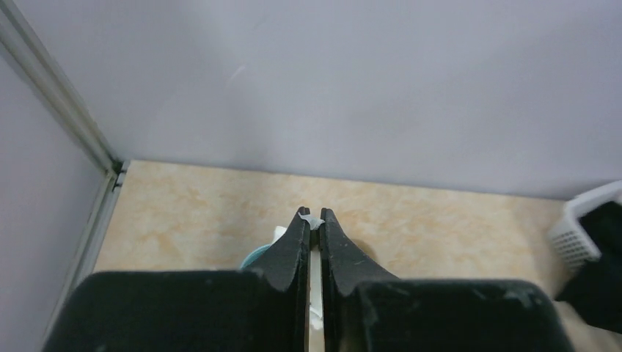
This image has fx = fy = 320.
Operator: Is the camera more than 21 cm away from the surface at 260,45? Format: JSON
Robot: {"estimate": true}
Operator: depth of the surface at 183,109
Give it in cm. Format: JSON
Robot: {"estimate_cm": 49.7}
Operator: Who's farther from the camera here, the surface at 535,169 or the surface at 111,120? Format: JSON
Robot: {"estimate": "surface at 535,169"}
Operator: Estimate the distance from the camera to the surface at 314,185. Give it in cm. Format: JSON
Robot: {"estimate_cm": 65.2}
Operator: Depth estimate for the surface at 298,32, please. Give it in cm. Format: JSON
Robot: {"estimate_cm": 38.2}
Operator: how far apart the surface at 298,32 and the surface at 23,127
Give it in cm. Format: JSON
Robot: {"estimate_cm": 37.5}
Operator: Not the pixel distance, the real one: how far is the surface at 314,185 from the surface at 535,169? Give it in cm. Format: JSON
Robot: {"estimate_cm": 45.4}
